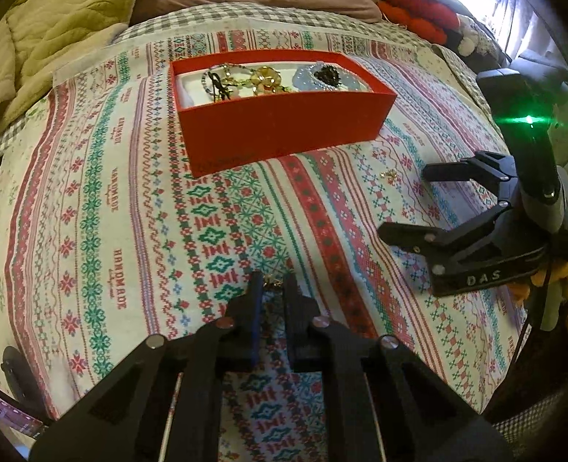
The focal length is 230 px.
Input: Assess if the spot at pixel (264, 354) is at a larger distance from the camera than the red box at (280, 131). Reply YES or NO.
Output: NO
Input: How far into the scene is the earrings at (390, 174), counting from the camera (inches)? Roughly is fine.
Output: 7 in
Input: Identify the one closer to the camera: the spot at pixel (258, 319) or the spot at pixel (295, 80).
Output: The spot at pixel (258, 319)
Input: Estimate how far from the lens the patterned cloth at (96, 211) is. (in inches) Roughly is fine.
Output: 5 in
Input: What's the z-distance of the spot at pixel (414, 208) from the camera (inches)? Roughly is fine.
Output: 7 in
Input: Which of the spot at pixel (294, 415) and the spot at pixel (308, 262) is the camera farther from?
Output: The spot at pixel (308, 262)
